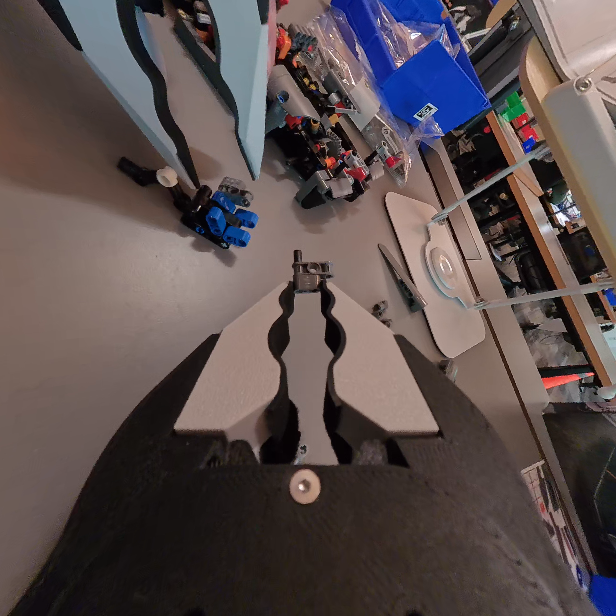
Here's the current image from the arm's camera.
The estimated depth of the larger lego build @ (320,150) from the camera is 0.233 meters.
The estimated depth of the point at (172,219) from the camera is 0.155 meters.
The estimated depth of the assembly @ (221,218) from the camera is 0.154 meters.
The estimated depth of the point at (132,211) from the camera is 0.143 meters.
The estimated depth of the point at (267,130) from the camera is 0.208 meters.
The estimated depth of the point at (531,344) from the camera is 3.391 meters.
